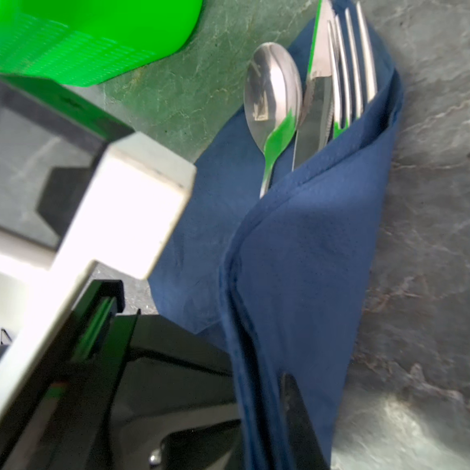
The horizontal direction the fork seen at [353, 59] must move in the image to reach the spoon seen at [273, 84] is left.
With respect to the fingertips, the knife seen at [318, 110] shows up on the right side of the frame.
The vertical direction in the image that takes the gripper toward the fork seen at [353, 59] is up.
